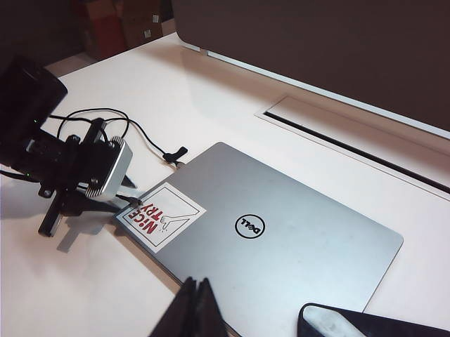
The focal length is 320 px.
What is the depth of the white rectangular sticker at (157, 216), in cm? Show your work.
Actual size ≈ 8.8 cm
Edges: (136, 235), (184, 194)
Size in the image = sqrt((184 - 136)^2 + (235 - 194)^2) = 63 px
Depth = focal length * actual size / size in the image = 320 * 8.8 / 63 = 44.7 cm
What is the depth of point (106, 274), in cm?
40.6
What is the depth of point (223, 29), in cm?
78.8
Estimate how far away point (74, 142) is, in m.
0.41
